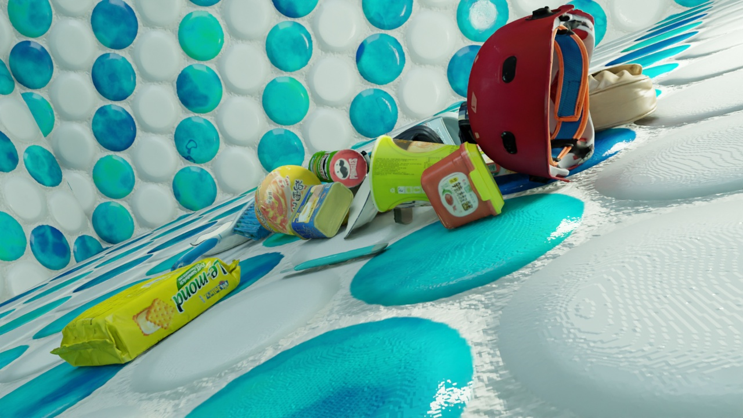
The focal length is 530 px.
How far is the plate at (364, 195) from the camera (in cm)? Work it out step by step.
Opposite edges: (376, 139), (349, 236)
Actual size across the line of sight ≈ 16.6 cm
Size in pixels = √((376 - 349)² + (236 - 139)²) = 101 px
Depth = focal length · actual size / size in pixels = 530 · 16.6 / 101 = 87.1 cm
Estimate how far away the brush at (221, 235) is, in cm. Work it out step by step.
Opposite edges: (171, 270), (261, 224)
Actual size across the line of sight ≈ 22.0 cm
Size in pixels = √((261 - 171)² + (270 - 224)²) = 101 px
Depth = focal length · actual size / size in pixels = 530 · 22.0 / 101 = 115.4 cm
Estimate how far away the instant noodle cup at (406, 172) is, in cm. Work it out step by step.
Opposite edges: (373, 147), (459, 147)
Actual size across the line of sight ≈ 12.1 cm
Size in pixels = 459 - 373 = 86 px
Depth = focal length · actual size / size in pixels = 530 · 12.1 / 86 = 74.6 cm
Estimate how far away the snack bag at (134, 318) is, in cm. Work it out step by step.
Opposite edges: (62, 359), (238, 263)
Actual size across the line of sight ≈ 29.7 cm
Size in pixels = √((238 - 62)² + (359 - 263)²) = 200 px
Depth = focal length · actual size / size in pixels = 530 · 29.7 / 200 = 78.7 cm
